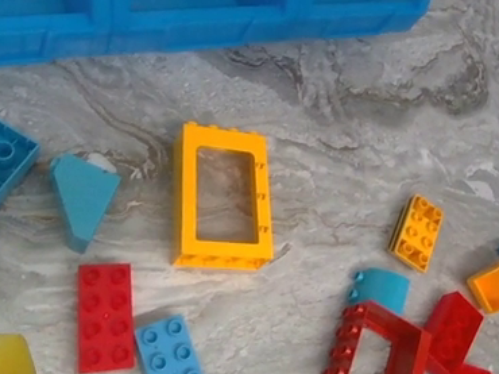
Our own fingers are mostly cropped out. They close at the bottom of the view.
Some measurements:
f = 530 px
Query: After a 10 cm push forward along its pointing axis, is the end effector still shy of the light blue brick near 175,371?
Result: Yes
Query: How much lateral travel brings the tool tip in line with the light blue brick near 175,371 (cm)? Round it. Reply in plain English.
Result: The left/right gap between the gripper fingers and the light blue brick near 175,371 measures 7 cm to the left.
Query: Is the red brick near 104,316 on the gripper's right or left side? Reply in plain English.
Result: Aligning the TCP with the red brick near 104,316 requires a shift to the left.
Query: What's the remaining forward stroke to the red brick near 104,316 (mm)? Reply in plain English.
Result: Measured along the approach axis, the fingertips are short of the red brick near 104,316 by 177 mm.
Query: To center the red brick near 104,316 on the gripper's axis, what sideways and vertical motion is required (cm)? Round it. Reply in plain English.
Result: To line the gripper up with the red brick near 104,316 in its own frame, it should move 11 cm to the left and 15 cm down.
